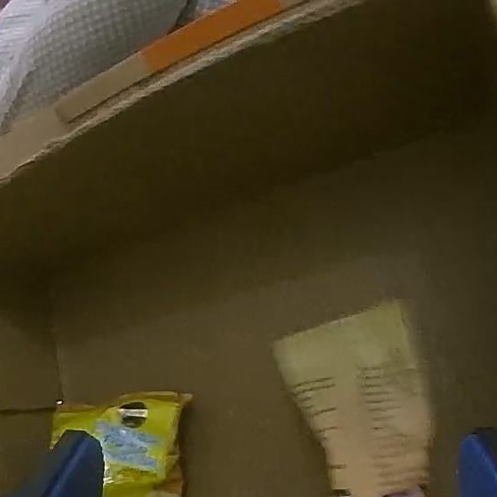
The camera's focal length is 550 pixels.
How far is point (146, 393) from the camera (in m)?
0.26
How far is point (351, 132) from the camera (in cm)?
21.3
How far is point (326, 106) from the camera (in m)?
0.19
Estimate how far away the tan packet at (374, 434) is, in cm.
21.7
